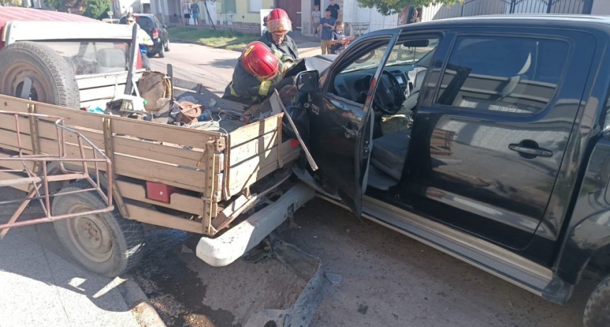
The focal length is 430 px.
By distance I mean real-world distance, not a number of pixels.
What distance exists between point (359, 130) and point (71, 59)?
3148 mm

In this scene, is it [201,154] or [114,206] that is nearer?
[201,154]

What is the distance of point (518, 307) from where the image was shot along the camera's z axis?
3139mm

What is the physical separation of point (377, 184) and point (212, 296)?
1590 millimetres

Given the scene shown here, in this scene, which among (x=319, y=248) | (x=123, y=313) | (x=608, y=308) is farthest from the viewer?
(x=319, y=248)

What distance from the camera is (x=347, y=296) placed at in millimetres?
3277

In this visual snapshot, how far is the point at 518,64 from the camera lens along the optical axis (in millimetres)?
2711

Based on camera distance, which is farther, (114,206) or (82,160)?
(114,206)

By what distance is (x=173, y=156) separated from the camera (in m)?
2.90

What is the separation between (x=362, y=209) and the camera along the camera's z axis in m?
3.55

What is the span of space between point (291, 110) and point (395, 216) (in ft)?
4.10

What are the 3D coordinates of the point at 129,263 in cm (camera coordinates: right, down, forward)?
(-138, 78, 337)

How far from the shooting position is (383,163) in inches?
147

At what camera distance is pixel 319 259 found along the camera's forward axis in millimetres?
3270

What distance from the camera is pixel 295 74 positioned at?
4.67m

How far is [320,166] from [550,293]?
6.28ft

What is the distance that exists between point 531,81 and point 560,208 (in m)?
0.78

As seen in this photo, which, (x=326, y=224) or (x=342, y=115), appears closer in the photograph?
(x=342, y=115)

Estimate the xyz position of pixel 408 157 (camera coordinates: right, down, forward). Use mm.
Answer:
(771, -42, 3209)

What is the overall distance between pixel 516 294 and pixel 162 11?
40229 mm

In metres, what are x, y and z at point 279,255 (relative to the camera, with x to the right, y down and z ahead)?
(-0.21, 0.74, 3.47)

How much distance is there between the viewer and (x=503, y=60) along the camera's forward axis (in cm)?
278

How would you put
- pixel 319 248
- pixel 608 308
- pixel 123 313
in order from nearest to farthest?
pixel 608 308 < pixel 123 313 < pixel 319 248
